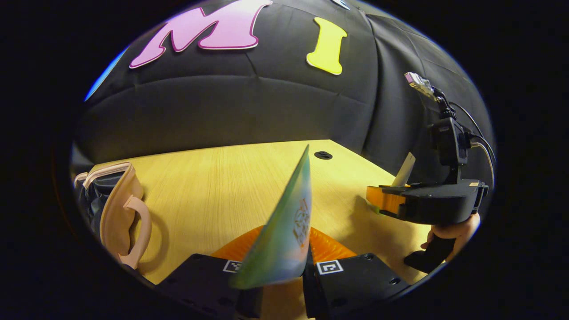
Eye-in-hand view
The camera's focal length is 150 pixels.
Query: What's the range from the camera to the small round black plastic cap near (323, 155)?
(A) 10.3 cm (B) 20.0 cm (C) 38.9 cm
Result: (C) 38.9 cm
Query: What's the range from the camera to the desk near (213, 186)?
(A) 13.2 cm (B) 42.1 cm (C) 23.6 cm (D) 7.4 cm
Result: (C) 23.6 cm
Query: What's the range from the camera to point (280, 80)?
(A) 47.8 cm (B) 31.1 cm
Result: (B) 31.1 cm
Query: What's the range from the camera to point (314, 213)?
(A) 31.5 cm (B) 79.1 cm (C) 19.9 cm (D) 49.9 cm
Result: (C) 19.9 cm
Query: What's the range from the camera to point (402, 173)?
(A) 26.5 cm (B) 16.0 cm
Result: (B) 16.0 cm
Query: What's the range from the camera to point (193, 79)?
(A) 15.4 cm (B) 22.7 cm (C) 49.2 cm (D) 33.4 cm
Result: (B) 22.7 cm
